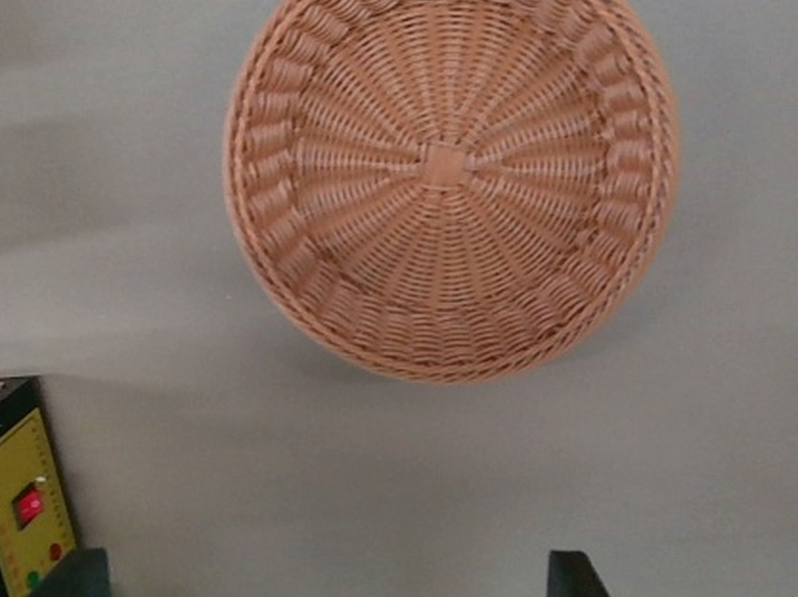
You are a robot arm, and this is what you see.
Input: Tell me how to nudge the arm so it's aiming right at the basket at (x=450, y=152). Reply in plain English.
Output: You'd go 5.7 centimeters to the right and 11.1 centimeters up.
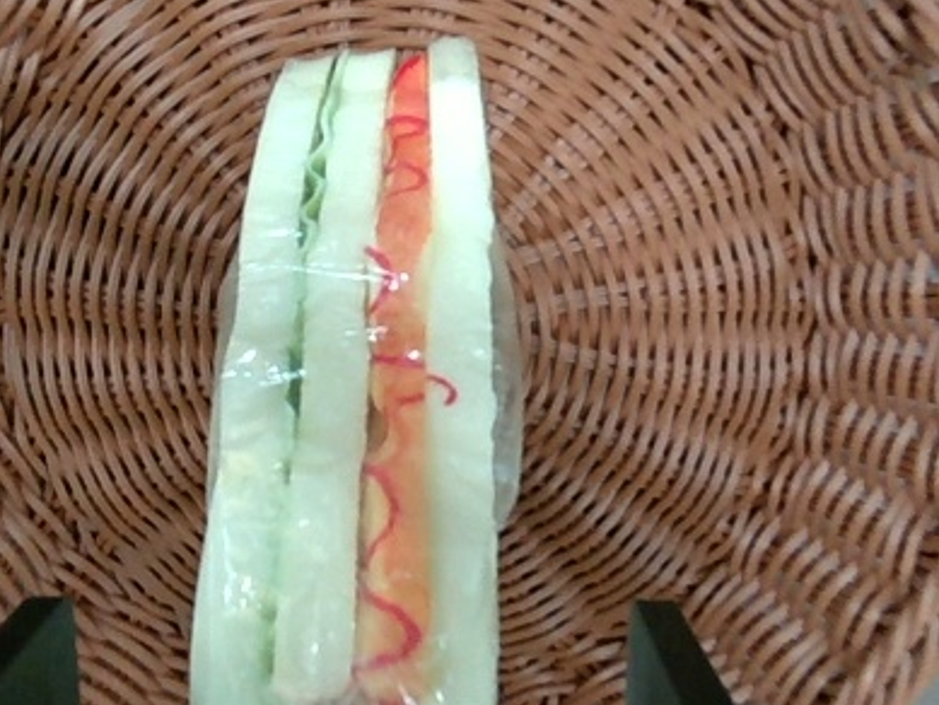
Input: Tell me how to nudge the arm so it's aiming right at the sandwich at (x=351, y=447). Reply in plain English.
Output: You'd go 0.1 centimeters to the left and 3.0 centimeters up.
